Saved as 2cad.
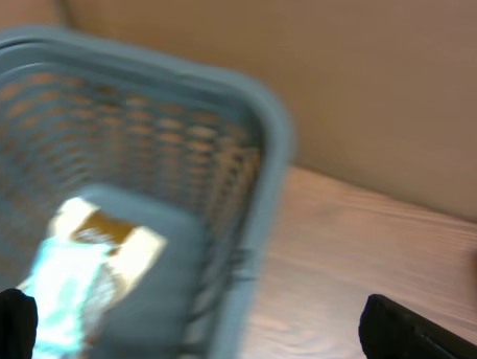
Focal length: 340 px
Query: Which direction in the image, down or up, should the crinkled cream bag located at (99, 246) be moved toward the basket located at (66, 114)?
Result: up
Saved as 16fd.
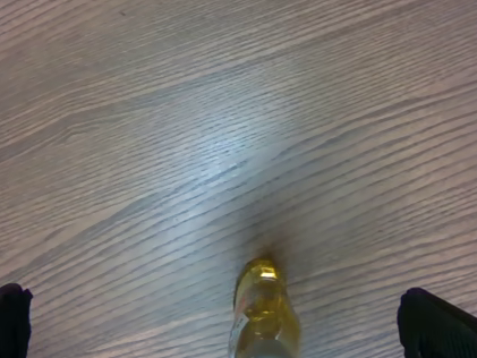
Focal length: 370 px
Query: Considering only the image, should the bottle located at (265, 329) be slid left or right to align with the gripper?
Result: left
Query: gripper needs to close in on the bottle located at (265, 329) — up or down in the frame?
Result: down
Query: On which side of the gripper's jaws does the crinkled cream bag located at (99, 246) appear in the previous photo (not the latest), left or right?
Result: left
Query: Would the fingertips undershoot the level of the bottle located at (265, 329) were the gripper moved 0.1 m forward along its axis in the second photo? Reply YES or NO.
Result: NO
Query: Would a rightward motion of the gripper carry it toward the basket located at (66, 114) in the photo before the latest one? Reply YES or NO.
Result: NO
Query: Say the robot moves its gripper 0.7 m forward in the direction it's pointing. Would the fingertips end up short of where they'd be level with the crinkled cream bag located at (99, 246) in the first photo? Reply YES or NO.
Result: NO
